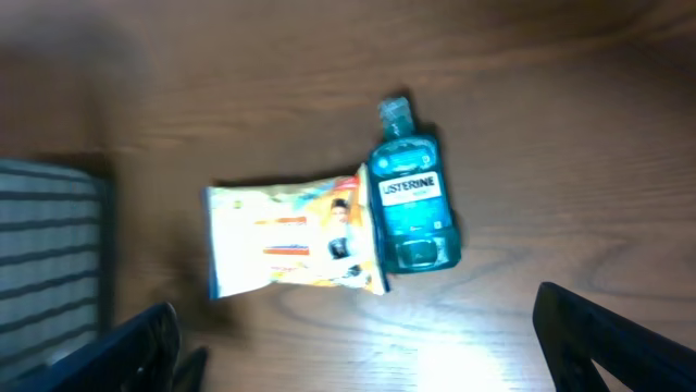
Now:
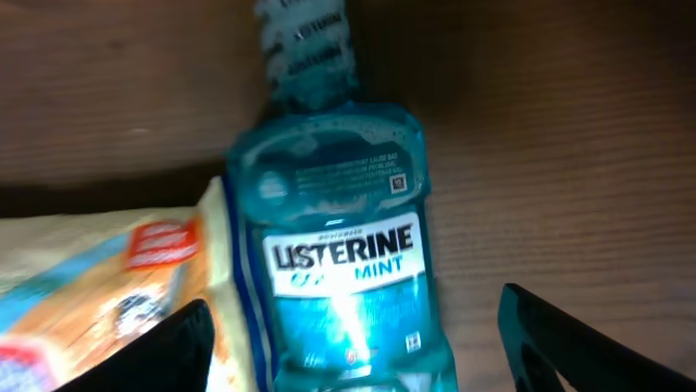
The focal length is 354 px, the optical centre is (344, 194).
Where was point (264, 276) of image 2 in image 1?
[379, 199]
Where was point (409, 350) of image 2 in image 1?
[436, 227]
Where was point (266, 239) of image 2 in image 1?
[379, 183]
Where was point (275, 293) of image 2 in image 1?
[383, 204]
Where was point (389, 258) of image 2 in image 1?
[425, 188]
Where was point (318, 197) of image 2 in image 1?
[397, 164]
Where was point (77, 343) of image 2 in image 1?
[321, 214]
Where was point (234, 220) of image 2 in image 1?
[369, 178]
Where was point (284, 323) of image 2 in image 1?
[386, 217]
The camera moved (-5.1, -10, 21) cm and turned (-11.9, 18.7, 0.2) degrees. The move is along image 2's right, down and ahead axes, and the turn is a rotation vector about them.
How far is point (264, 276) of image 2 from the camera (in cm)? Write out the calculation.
Same point in image 1: (379, 199)
Lens distortion: small
Corrected for the turn = (379, 199) rotated by (11.9, -18.7, -0.2) degrees = (261, 123)
Parallax in y = 123 - 276 = -153 px
Pixels from centre = 123 - 194 = -71 px
Depth = (focal length * move down - pixels from centre * move ahead) / parallax = (354 * (-10) - (-71) * 21) / (-153) = (-3540 - (-1491)) / (-153) = -2049 / (-153) = 13.4 cm
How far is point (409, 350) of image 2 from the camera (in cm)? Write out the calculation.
Same point in image 1: (436, 227)
Lens distortion: small
Corrected for the turn = (436, 227) rotated by (11.9, -18.7, -0.2) degrees = (318, 153)
Parallax in y = 153 - 350 = -197 px
Pixels from centre = 153 - 194 = -41 px
Depth = (focal length * move down - pixels from centre * move ahead) / parallax = (354 * (-10) - (-41) * 21) / (-197) = (-3540 - (-861)) / (-197) = -2679 / (-197) = 13.6 cm
